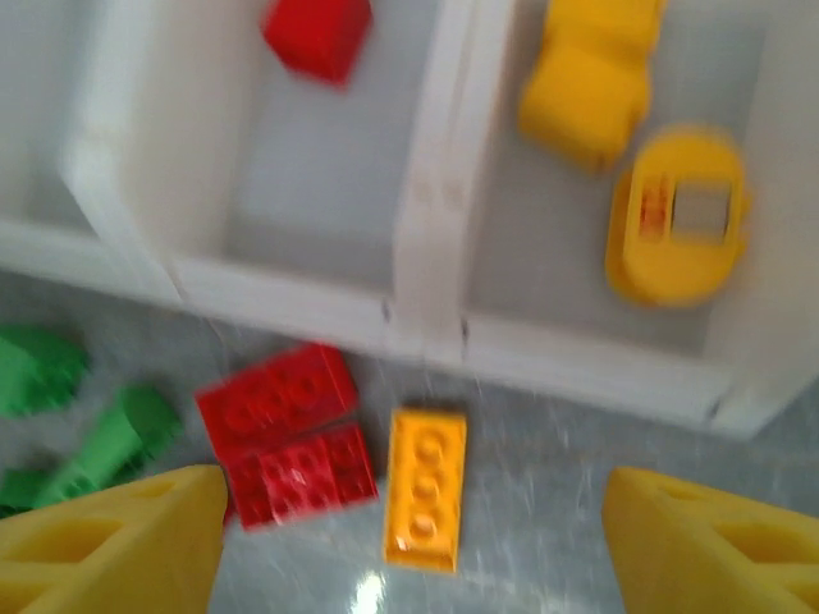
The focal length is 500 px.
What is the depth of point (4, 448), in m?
0.263
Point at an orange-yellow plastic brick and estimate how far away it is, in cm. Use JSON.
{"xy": [428, 441], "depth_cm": 21.2}
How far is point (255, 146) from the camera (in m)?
0.245
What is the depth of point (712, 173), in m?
0.178
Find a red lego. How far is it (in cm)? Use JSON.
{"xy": [286, 397], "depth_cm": 21.5}
